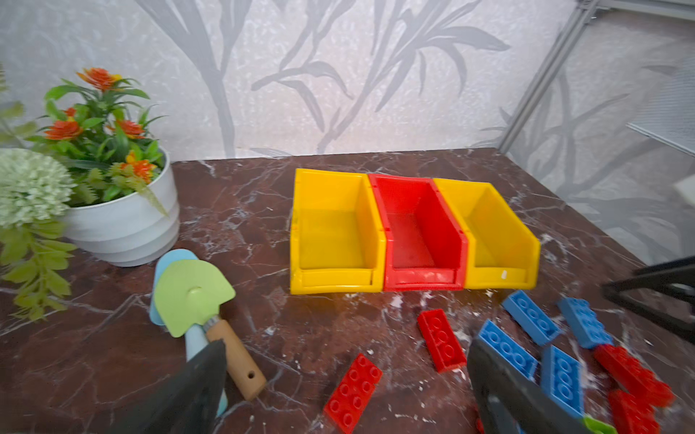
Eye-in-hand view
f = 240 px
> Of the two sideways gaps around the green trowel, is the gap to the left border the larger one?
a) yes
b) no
b
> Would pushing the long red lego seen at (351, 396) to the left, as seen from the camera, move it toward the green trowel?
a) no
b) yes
b
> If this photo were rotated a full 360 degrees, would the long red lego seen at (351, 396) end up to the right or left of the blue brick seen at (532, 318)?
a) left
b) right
a
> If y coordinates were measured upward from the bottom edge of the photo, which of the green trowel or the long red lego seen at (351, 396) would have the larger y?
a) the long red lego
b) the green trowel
b
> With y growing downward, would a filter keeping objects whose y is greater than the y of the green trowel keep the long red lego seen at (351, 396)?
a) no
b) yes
b
